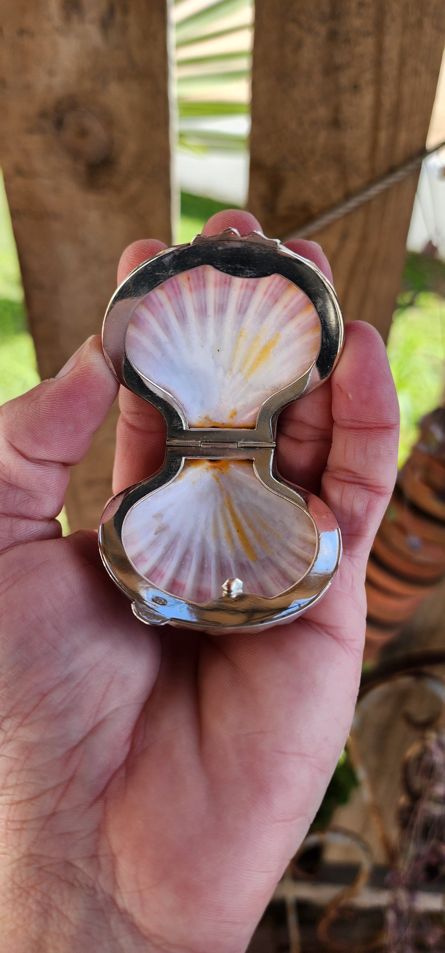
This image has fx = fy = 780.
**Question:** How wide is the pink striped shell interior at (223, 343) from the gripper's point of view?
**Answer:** Approx. 5 cm.

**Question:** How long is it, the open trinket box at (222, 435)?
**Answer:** Approx. 10 cm.

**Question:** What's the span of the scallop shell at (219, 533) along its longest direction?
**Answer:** Approx. 5 cm.

